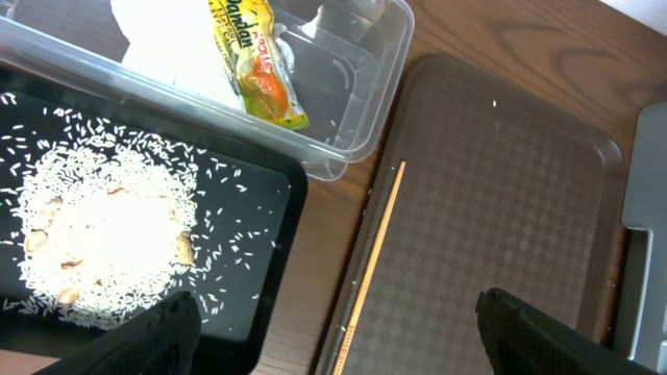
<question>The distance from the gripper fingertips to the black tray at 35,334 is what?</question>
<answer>11.7 inches</answer>
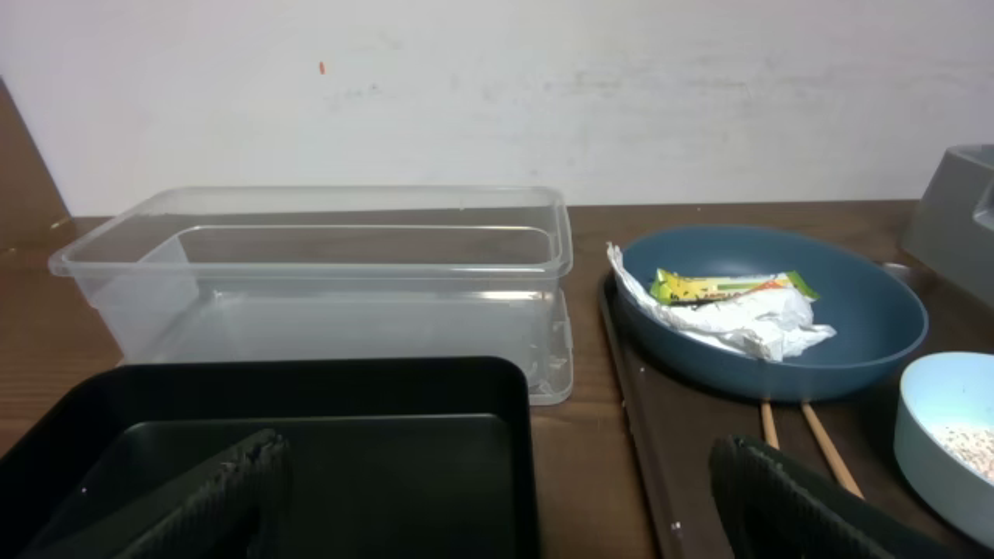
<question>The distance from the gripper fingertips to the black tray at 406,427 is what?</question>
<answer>9.3 inches</answer>
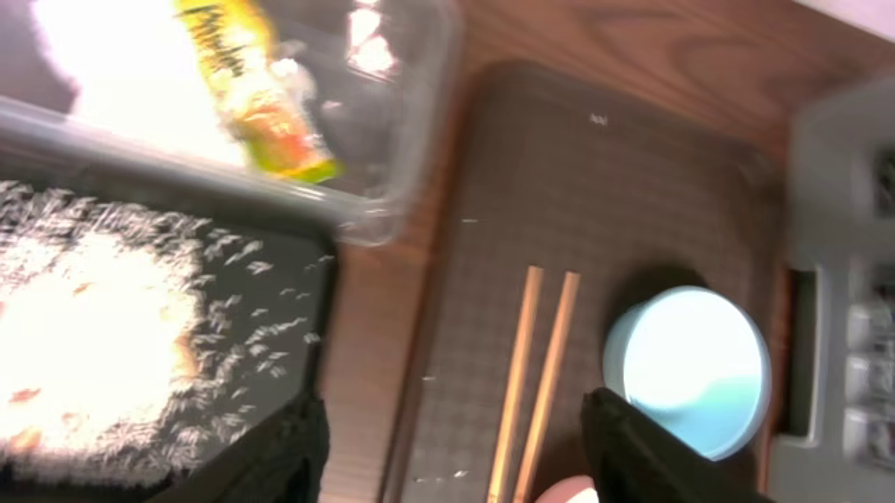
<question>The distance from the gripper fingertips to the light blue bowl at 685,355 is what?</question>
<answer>12.8 inches</answer>
